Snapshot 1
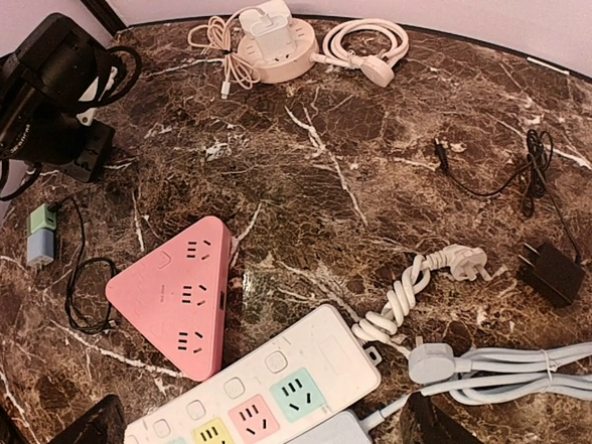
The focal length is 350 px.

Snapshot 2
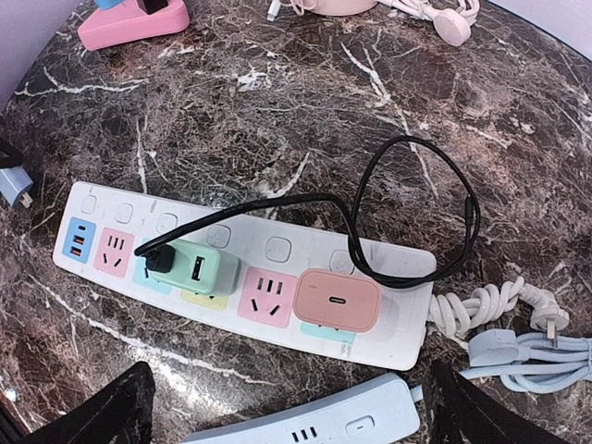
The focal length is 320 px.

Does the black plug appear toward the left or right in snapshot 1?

right

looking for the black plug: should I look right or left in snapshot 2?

left

